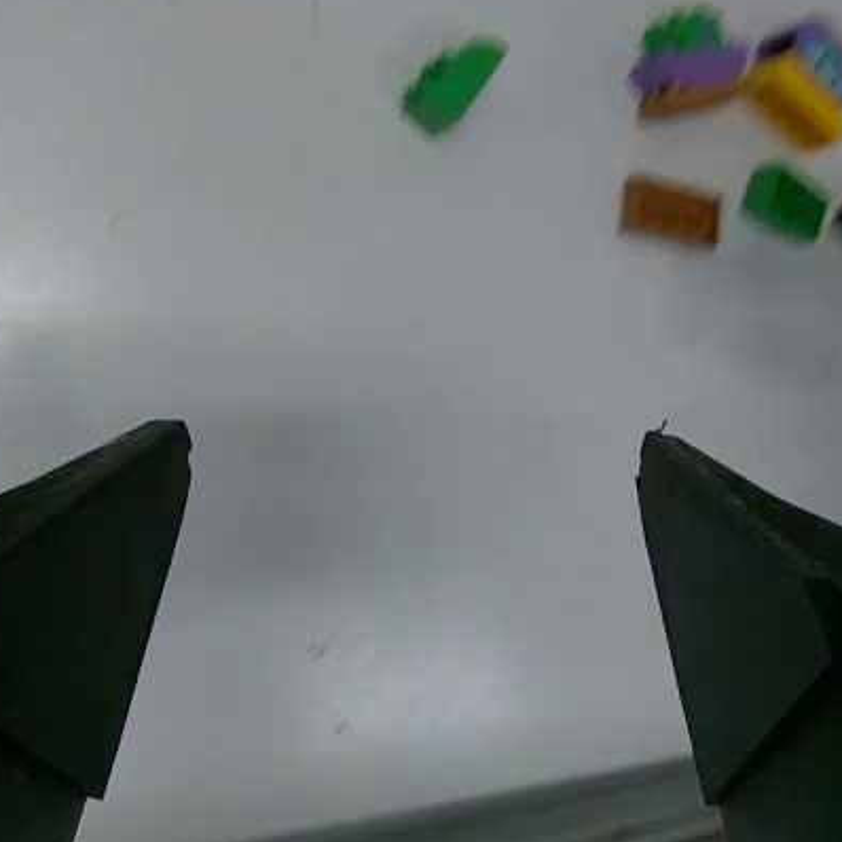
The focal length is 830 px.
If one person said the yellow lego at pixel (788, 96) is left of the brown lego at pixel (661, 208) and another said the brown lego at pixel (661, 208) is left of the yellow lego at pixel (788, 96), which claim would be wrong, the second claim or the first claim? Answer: the first claim
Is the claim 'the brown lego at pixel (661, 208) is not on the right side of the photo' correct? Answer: no
